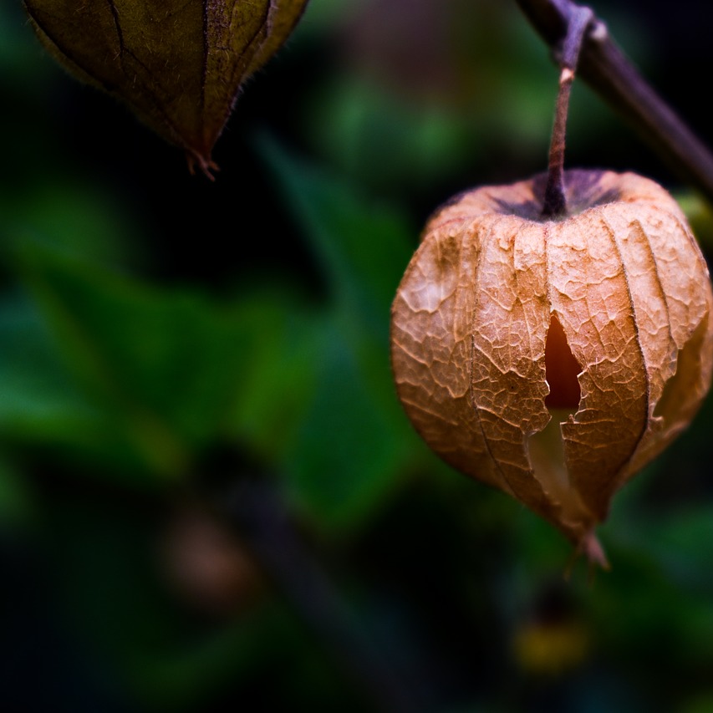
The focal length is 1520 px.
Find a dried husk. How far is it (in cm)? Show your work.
Location: (600, 321)
Opposite edges: (514, 495), (600, 174)
Size in pixels = √((600 − 514)² + (495 − 174)²) = 332 px
Actual size ≈ 3.3 cm
Depth = focal length × actual size / size in pixels = 1520 × 3.3 / 332 = 15.1 cm
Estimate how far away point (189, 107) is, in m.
0.14
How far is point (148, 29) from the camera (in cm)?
14.1
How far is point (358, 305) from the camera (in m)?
0.21
